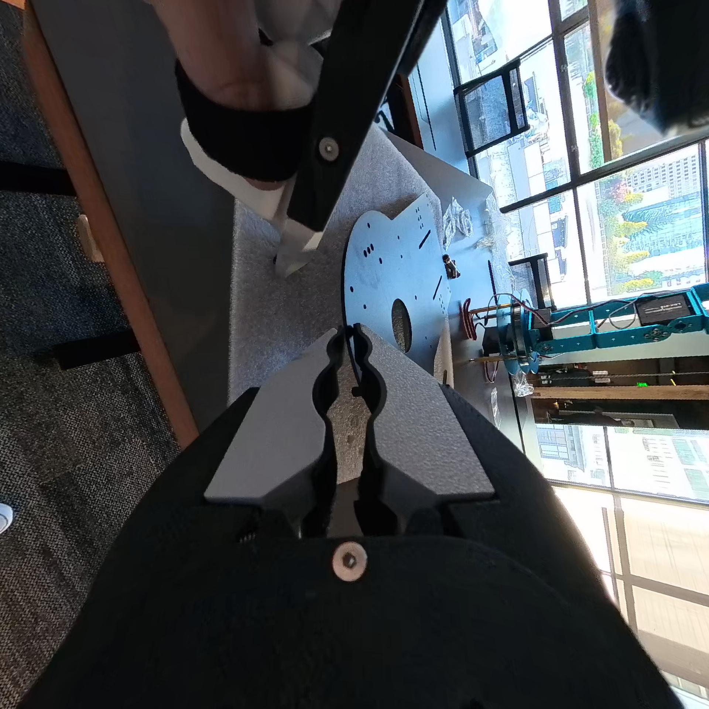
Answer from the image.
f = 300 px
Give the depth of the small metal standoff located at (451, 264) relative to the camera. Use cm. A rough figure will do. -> about 39 centimetres
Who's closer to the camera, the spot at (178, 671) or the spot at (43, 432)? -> the spot at (178, 671)
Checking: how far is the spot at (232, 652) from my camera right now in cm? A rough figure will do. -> about 4 centimetres
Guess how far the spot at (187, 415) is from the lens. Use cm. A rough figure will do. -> about 14 centimetres
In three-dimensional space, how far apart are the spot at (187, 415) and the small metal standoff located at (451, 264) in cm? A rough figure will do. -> about 36 centimetres
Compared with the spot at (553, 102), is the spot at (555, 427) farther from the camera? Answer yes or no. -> yes
